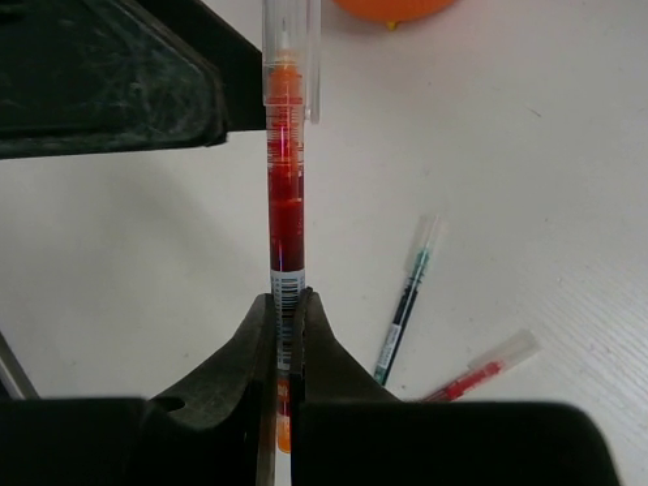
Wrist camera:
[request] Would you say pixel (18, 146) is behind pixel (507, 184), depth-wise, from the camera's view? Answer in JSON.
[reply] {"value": false}
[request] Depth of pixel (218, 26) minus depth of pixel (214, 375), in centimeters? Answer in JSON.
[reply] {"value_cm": 7.5}
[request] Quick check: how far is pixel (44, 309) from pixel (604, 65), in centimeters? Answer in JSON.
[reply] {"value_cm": 48.3}
